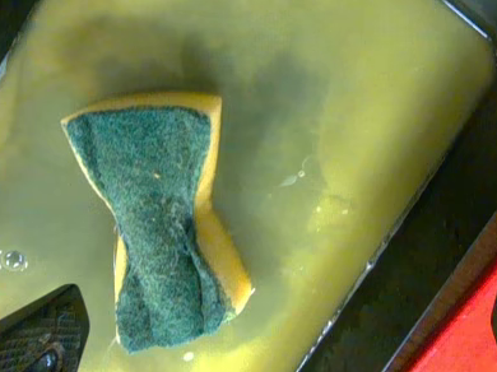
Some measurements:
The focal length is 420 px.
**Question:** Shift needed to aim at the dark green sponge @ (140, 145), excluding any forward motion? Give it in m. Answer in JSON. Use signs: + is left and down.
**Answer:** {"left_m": 0.051, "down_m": -0.015}

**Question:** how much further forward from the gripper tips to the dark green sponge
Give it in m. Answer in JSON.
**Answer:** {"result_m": 0.056}

